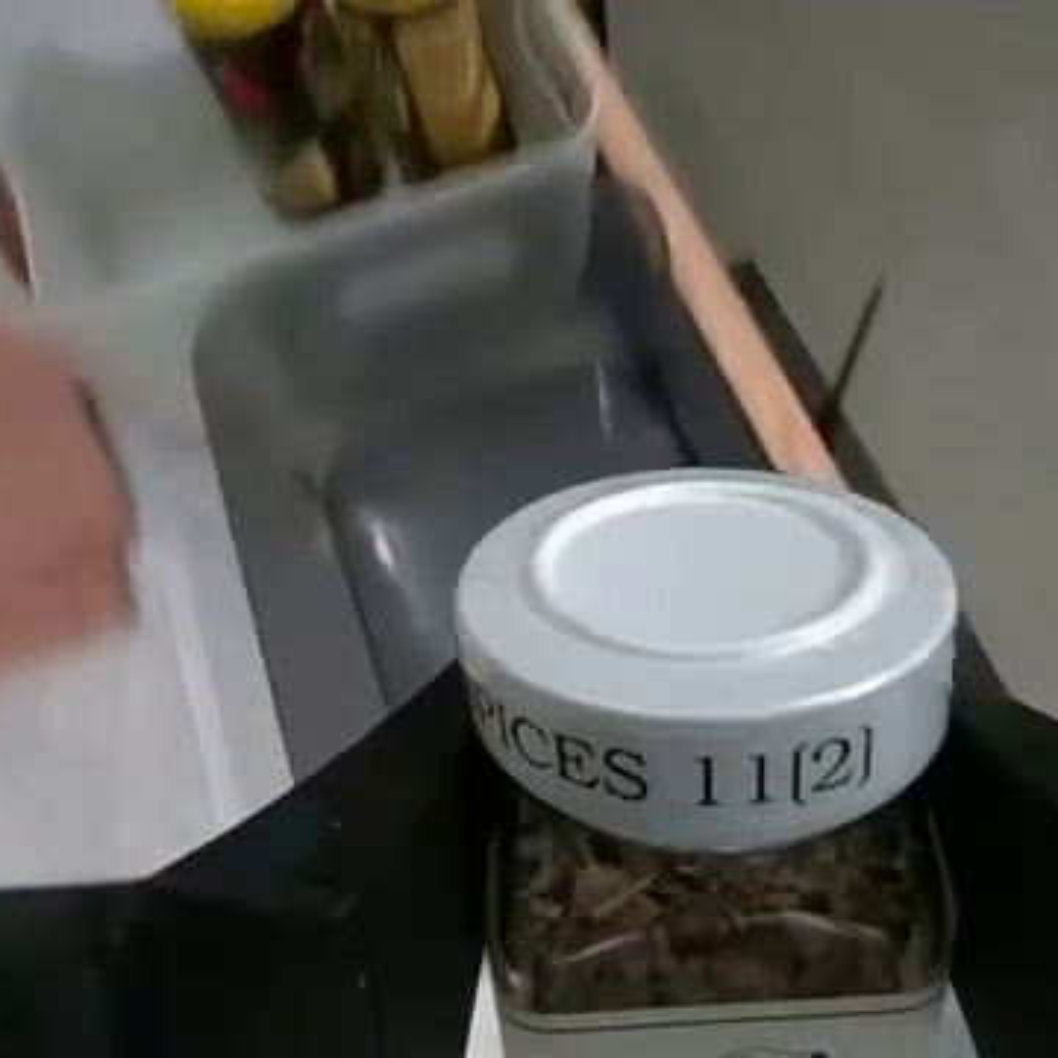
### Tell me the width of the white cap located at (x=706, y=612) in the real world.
3.9 centimeters.

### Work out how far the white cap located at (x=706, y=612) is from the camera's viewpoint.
7.7 centimeters.

